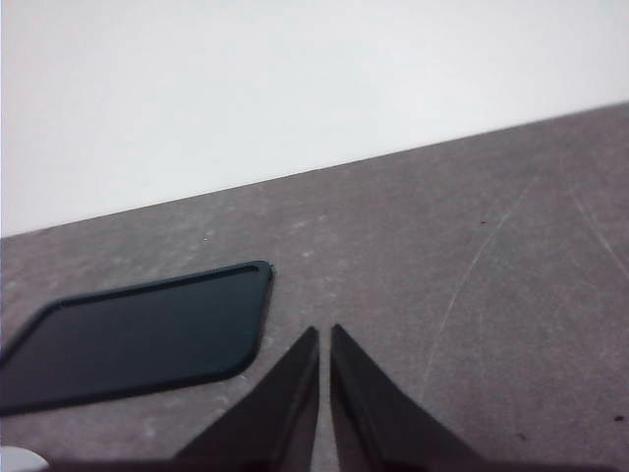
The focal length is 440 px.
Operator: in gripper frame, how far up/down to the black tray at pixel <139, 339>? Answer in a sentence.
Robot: For the arm to point straight at the black tray at pixel <139, 339>, its up/down shift in the tool frame is 164 mm down.
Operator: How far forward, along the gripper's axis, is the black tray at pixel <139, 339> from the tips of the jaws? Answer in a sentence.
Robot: The gripper's remaining advance to be level with the black tray at pixel <139, 339> is 239 mm.
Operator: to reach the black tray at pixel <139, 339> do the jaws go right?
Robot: nope
